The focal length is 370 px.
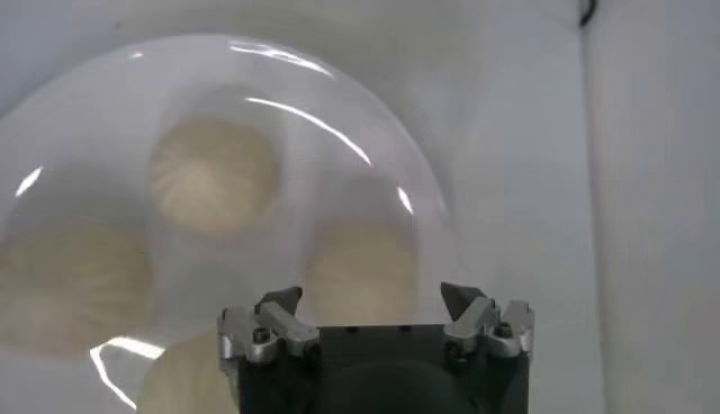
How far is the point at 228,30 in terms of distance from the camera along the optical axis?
28.4 centimetres

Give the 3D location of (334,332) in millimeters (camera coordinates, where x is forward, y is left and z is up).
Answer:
(168, 13, -54)

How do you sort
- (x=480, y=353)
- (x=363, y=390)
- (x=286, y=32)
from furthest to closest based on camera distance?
1. (x=286, y=32)
2. (x=480, y=353)
3. (x=363, y=390)

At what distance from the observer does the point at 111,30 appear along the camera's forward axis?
0.267m

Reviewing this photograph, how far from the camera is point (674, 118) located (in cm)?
27.5

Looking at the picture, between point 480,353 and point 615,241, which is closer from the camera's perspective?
point 480,353

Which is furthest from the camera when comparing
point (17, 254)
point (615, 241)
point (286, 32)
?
point (615, 241)

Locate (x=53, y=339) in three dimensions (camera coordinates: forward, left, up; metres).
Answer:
(0.228, 0.192, -0.078)

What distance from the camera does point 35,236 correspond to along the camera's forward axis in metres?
0.228

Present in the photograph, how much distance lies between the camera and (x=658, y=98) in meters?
0.286

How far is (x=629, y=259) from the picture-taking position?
316 mm

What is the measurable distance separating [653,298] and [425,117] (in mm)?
233

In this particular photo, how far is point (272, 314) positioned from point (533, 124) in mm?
278

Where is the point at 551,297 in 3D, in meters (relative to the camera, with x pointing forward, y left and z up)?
(0.309, -0.158, -0.070)

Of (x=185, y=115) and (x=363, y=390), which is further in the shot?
(x=185, y=115)

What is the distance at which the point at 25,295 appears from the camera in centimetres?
22.4

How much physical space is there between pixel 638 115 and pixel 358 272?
265 mm

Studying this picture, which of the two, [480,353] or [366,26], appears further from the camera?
[366,26]

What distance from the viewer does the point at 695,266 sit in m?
0.262

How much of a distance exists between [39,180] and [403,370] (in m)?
0.248

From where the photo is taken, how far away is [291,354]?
0.149 m

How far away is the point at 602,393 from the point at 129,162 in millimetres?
407

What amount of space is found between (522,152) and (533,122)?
31mm
